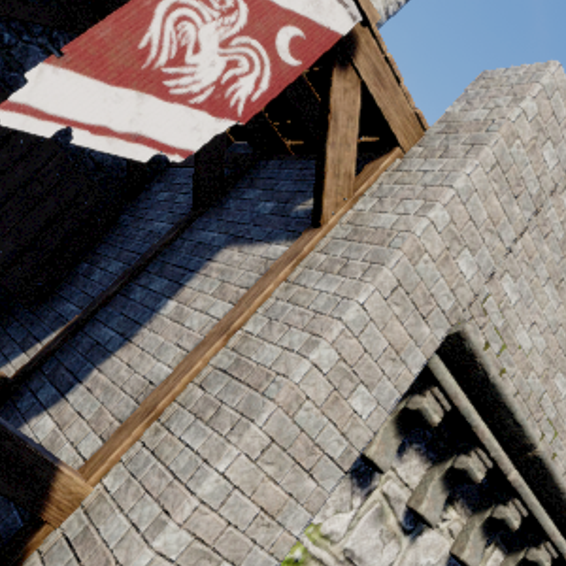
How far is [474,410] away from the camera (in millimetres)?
5533

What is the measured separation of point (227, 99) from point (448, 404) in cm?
322

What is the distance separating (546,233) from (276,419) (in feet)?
10.7

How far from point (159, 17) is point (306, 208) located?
7.97ft

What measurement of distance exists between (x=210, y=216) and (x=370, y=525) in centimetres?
400

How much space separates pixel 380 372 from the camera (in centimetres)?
470

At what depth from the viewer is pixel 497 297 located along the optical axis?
5.33 m

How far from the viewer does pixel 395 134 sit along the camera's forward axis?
18.8 feet

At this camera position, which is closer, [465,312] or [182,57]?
[182,57]

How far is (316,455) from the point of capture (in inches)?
176

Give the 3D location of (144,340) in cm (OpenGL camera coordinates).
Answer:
(-127, -54, -610)

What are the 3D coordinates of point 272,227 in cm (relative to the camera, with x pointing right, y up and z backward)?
(-7, 58, -630)

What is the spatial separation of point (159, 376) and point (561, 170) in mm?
4222

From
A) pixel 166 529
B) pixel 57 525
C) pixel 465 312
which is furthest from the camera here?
pixel 465 312

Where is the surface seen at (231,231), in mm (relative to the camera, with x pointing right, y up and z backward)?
(-528, 587, -6853)

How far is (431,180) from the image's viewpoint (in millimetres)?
5116

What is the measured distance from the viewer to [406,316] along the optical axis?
476cm

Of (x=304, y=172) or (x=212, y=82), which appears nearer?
(x=212, y=82)

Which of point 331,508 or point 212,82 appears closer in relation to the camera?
point 212,82

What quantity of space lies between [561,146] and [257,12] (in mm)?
3137

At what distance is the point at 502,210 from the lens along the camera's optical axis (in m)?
5.20

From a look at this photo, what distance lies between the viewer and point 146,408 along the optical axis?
16.5 feet

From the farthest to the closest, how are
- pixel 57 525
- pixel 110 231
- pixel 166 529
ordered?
pixel 110 231
pixel 57 525
pixel 166 529
